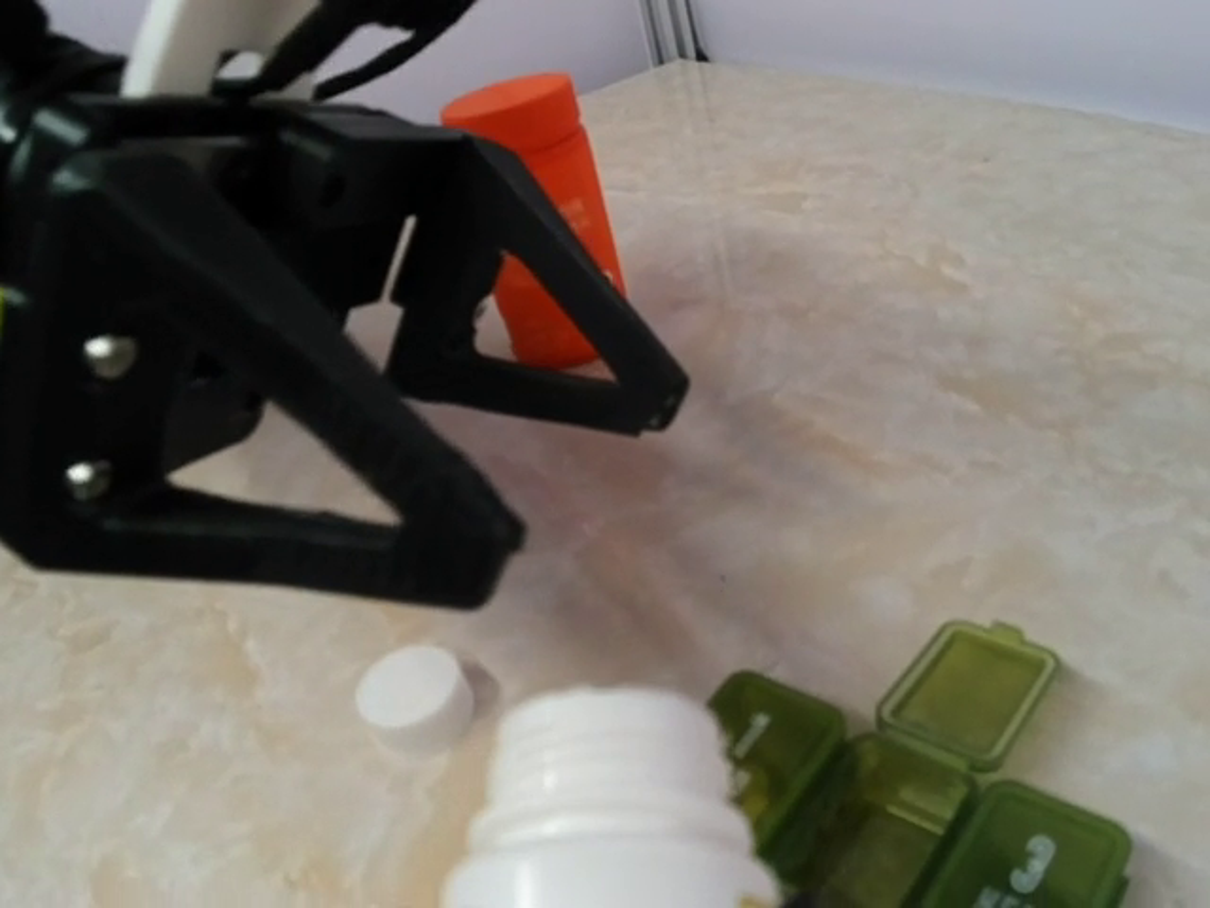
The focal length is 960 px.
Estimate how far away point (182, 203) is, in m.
0.125
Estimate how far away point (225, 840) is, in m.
0.226
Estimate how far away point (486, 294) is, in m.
0.237
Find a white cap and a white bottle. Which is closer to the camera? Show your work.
White cap: pixel (413, 695), depth ~ 23.8 cm
White bottle: pixel (611, 814), depth ~ 8.3 cm
Compare the depths: 8.3 < 23.8
Closer: white bottle
